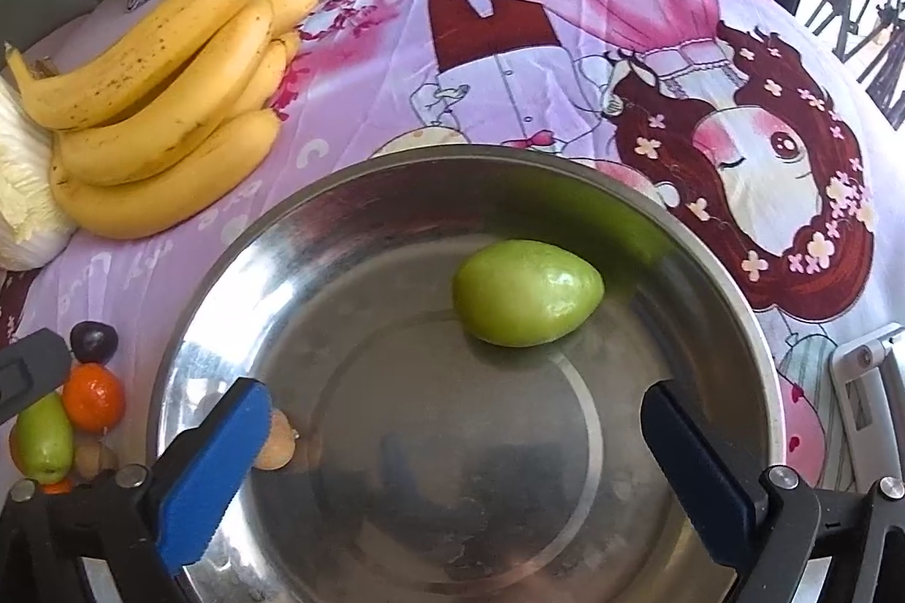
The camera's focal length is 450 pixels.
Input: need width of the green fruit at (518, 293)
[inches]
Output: 1.5 in.
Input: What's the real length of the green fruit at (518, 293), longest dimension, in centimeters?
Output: 5.5 cm.
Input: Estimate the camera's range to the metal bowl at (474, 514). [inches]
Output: 5.8 in.
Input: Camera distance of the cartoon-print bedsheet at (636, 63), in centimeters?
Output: 23.9 cm.
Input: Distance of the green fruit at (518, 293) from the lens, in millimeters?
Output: 148 mm.
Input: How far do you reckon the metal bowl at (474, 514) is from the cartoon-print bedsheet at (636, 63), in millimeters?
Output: 253 mm.
